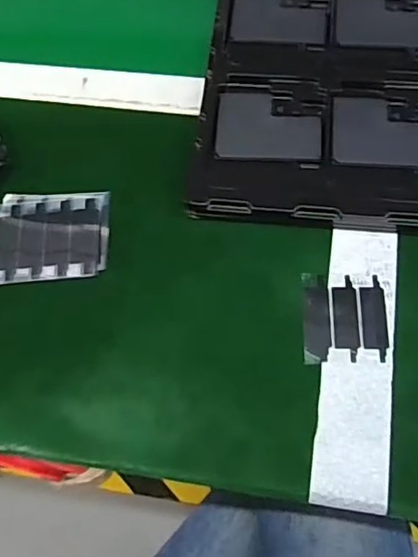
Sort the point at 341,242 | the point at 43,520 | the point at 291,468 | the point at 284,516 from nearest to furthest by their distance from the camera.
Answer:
the point at 291,468 < the point at 341,242 < the point at 284,516 < the point at 43,520

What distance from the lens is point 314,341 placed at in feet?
1.425

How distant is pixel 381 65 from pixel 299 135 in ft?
0.338

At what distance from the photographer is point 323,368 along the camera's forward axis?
0.427 metres

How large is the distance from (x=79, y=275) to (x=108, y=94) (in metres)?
0.185

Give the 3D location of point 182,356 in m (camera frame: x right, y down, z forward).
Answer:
(-0.020, 0.058, 0.438)

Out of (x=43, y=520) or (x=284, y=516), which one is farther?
(x=43, y=520)

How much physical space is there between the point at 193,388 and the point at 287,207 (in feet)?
0.524

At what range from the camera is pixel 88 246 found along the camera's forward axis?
1.549 ft

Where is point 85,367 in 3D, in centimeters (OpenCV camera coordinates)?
(-9.4, 6.7, 44.2)

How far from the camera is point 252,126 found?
0.490 m

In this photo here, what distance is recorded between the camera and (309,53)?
50.8 centimetres

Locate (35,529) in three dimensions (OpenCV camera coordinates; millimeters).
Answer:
(-340, 490, 1175)

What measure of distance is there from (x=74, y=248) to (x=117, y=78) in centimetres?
18.4

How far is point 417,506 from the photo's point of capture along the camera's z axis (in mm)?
394

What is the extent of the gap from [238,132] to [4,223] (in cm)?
21.5

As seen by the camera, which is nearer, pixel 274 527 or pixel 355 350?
pixel 355 350

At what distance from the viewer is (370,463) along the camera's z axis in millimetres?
404

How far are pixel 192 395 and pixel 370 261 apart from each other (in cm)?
17.6

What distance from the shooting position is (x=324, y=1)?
534mm

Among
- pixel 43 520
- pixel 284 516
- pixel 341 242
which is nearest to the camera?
pixel 341 242

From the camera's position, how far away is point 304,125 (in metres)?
0.483
